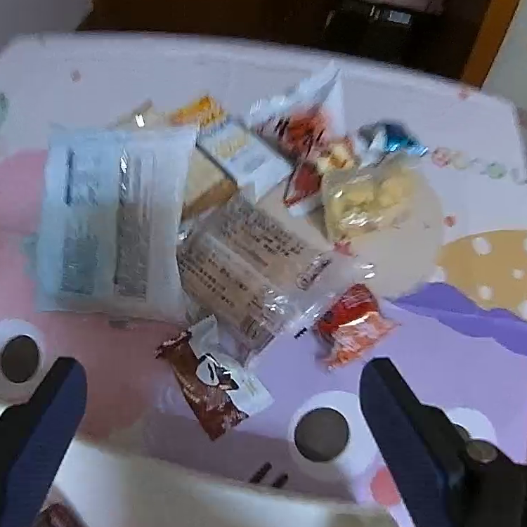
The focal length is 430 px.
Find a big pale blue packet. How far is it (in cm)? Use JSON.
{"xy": [113, 224], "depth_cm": 30.0}
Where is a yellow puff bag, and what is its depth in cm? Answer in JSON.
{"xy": [365, 199], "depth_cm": 30.5}
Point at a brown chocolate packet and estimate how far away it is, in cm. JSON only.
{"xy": [215, 386], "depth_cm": 28.9}
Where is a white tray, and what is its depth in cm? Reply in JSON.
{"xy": [242, 509], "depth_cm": 25.3}
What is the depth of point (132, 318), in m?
0.321
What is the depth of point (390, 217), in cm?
31.2
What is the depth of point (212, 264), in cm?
29.0
